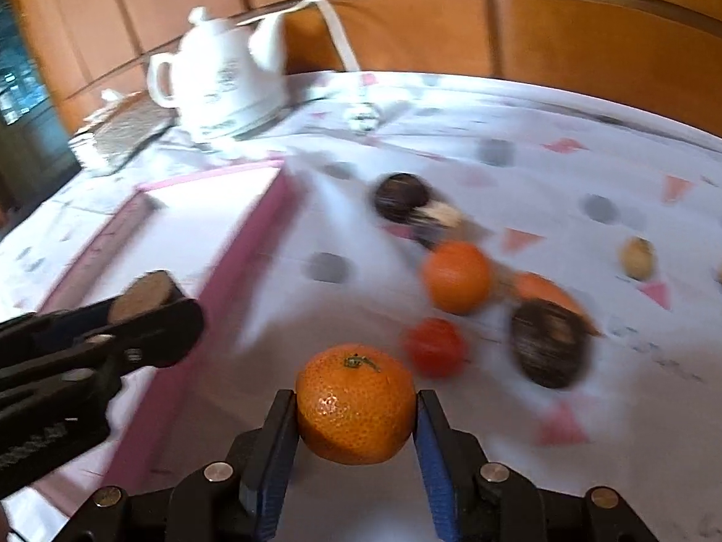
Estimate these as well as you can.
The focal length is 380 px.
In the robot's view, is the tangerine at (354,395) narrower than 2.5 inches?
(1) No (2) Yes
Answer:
(2)
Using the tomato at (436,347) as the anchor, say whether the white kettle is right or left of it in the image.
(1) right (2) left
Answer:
(2)
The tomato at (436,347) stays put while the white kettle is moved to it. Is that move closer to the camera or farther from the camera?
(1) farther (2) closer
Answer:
(2)
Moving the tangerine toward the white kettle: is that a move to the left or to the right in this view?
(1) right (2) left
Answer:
(2)
